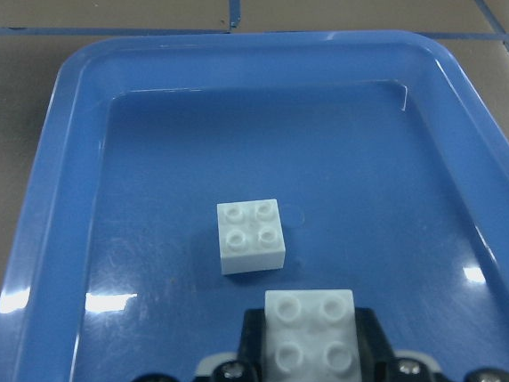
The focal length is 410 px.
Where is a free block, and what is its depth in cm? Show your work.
Pixel: (251, 235)
Edges: (248, 202), (254, 271)
Span in the image = sqrt((254 - 248)**2 + (271 - 202)**2) = 69 px
Actual span ~ 3.6 cm
Distance = focal length * actual span / span in the image = 410 * 3.6 / 69 = 21.4 cm
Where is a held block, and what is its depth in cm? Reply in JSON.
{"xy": [311, 337], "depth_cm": 14.3}
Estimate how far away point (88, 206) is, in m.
0.229
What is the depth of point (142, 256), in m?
0.217
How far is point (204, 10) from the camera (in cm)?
36.3
